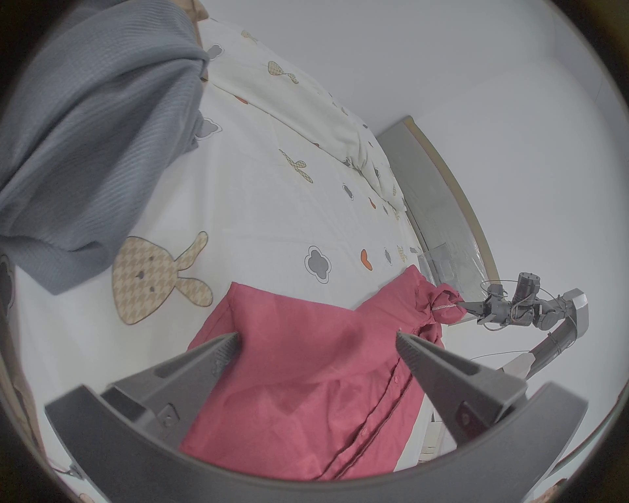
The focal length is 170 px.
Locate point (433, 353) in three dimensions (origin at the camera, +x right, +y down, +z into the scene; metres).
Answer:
(0.055, 0.046, 0.061)

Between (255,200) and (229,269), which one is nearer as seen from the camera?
(229,269)

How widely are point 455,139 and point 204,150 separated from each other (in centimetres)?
155.4

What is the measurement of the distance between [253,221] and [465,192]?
1368 millimetres

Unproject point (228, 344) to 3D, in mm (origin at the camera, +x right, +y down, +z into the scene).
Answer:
(-47, 50, 80)

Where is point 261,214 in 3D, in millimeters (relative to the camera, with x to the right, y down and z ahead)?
(-57, -41, 176)

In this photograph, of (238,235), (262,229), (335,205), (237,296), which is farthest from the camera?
(335,205)

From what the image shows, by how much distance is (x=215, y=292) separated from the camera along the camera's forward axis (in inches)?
4.48

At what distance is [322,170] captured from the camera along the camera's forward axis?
346 millimetres

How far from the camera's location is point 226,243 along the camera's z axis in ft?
0.44

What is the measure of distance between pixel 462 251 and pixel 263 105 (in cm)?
120.4

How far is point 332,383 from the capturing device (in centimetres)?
14.5

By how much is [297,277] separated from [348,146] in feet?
1.47

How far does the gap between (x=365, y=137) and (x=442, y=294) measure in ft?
2.84

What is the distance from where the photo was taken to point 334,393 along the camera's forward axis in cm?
14.0

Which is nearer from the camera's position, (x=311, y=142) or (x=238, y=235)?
(x=238, y=235)

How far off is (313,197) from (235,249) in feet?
0.56

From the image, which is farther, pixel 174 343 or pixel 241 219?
pixel 241 219

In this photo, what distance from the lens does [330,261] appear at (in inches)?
9.29

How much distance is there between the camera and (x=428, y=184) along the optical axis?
37.27 inches

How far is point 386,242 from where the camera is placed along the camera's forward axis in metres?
0.46

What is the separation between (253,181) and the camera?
0.18 metres

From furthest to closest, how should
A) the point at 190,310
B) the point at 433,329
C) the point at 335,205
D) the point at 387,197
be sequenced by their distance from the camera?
the point at 387,197
the point at 433,329
the point at 335,205
the point at 190,310
